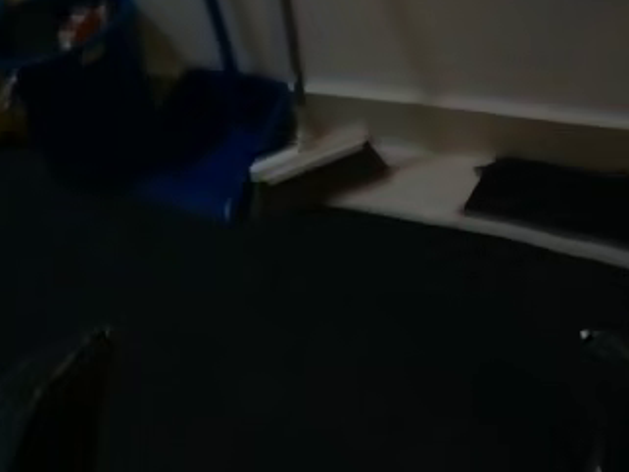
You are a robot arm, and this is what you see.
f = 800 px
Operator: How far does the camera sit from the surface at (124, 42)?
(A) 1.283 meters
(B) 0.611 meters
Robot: A
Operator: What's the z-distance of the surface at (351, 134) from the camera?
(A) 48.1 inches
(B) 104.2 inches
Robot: A
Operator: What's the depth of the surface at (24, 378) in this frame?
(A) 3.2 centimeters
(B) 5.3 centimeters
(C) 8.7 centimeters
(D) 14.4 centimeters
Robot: C
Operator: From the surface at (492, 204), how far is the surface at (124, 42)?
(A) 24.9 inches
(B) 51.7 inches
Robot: A
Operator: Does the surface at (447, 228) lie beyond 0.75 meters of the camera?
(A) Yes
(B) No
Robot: A
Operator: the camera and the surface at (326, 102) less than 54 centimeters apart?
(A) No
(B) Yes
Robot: A
